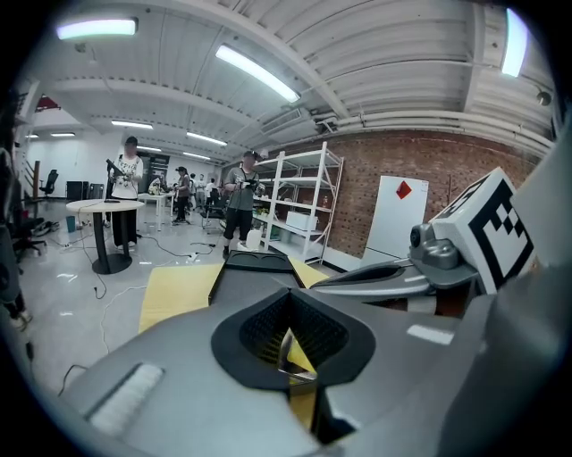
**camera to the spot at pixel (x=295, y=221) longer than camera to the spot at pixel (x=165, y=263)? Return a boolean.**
true

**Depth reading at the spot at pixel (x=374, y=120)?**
2.74 m

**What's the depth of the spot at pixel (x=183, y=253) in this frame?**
3.13 m

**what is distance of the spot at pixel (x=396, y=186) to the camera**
2.05 m

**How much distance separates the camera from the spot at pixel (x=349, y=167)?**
3.72 m

